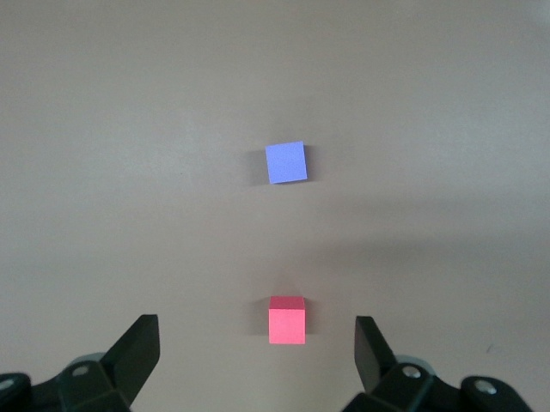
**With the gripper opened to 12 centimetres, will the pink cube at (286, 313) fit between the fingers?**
yes

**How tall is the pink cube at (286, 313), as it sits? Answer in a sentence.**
I'd say 5.6 centimetres.

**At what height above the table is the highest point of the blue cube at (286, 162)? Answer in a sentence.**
It reaches 5.7 centimetres.

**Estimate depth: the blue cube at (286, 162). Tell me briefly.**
53.1 centimetres, roughly.

